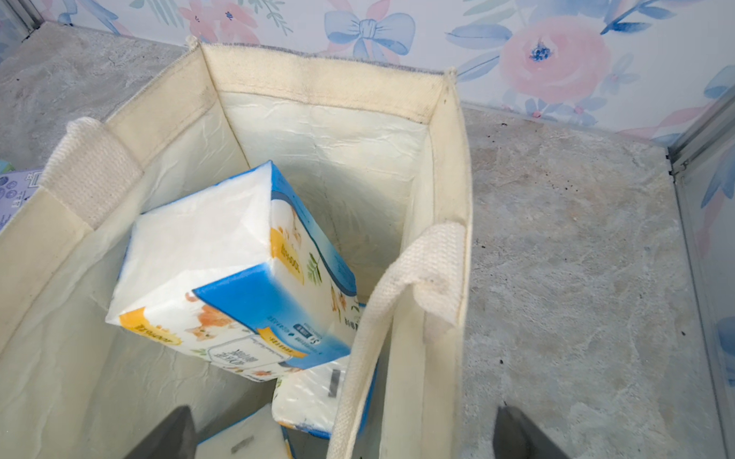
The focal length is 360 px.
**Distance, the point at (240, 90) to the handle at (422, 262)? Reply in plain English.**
The estimated distance from the handle at (422, 262) to the point at (240, 90) is 15.0 cm.

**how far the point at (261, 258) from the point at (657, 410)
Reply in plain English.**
The 3D distance between the point at (261, 258) and the point at (657, 410) comes to 45.2 cm.

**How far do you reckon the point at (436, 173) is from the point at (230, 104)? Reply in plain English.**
A straight line from the point at (436, 173) to the point at (230, 104) would be 13.4 cm long.

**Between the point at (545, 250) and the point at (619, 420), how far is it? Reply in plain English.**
Straight-line distance, the point at (619, 420) to the point at (545, 250): 18.4 cm.

